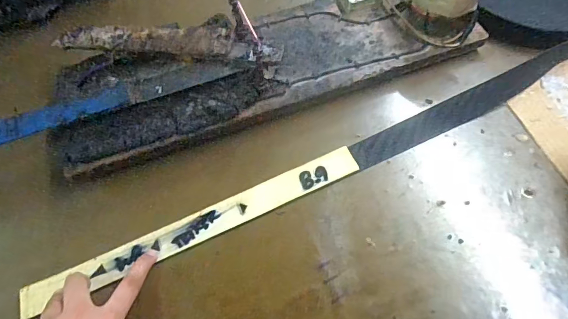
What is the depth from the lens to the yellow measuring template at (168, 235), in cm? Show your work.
Opposite edges: (18, 308), (354, 158)
Real size across the line of sight: about 37.7 cm
Size in pixels = sqrt((354 - 18)^2 + (308 - 158)^2) = 368 px
Focal length: about 380 px
Distance from the camera = focal length * real size / size in pixels = 380 * 37.7 / 368 = 38.9 cm
